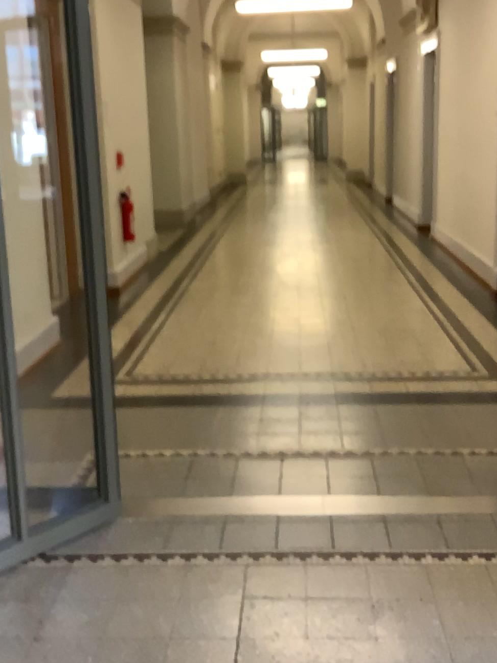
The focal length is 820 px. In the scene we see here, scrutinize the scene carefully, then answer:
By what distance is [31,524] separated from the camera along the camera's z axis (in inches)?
119

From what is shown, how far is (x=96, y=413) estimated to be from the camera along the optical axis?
311 cm

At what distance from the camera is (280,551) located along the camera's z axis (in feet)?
9.74

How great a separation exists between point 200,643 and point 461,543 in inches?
41.0

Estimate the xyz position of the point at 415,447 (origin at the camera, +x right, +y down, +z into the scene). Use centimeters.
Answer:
(78, 54, 386)

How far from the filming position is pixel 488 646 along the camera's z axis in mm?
2410

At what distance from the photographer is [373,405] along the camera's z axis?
14.6 ft

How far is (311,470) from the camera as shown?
12.0ft

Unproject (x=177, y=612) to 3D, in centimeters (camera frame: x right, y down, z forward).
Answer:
(-22, 87, 263)

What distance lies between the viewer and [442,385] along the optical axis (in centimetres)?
465

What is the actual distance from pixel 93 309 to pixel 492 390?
2.48 metres

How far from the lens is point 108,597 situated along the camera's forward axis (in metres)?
2.74

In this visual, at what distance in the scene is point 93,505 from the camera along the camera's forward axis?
322 cm

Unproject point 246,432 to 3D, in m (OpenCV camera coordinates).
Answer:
(-0.01, 0.50, 4.14)
